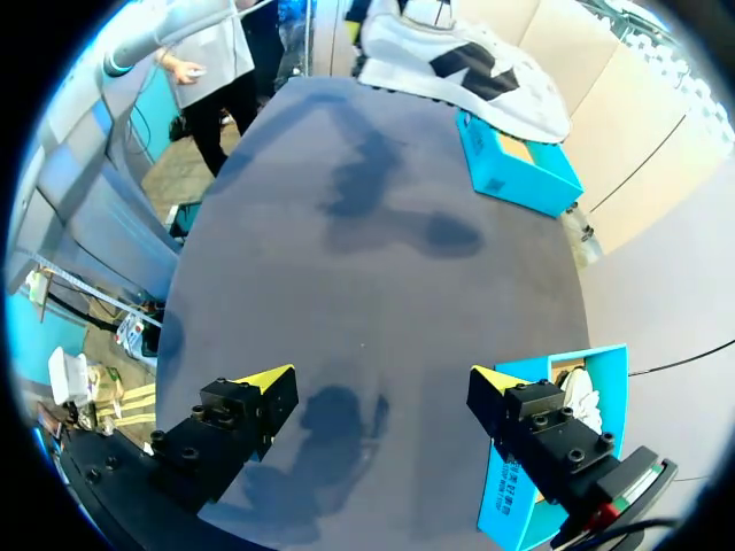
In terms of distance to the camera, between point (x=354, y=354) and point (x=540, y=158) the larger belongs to point (x=540, y=158).
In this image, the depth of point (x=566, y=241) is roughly 22 inches.
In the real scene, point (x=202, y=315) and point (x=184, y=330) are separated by 2 inches, point to point.
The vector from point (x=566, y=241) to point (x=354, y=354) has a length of 26 inches.
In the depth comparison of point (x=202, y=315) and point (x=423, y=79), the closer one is point (x=423, y=79).
